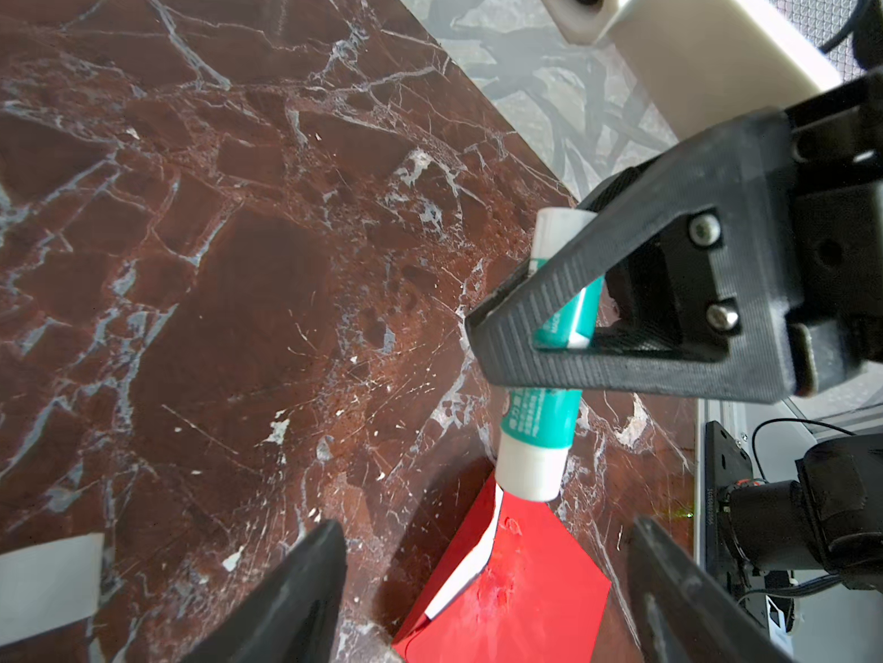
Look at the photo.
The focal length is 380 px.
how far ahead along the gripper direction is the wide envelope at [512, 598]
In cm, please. Still 6cm.
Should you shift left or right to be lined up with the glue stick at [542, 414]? Hmm, right.
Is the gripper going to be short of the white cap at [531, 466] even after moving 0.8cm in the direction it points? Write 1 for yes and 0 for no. 1
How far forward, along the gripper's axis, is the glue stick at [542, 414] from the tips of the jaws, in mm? Approx. 25mm.
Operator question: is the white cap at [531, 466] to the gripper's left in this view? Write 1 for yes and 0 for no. 0
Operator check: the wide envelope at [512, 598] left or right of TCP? Right for the wide envelope at [512, 598].
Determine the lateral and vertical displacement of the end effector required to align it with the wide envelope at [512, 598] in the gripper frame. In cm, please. Go 1cm right and 13cm down.
